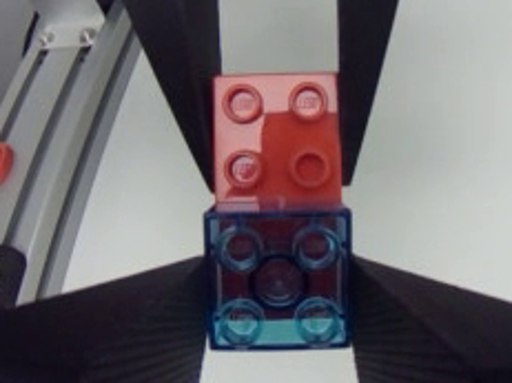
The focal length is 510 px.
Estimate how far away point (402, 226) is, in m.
0.272
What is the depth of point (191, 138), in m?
0.130
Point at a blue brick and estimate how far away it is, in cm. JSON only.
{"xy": [278, 277], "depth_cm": 10.7}
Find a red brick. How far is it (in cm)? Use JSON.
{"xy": [280, 138], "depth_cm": 12.8}
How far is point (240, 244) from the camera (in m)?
0.111
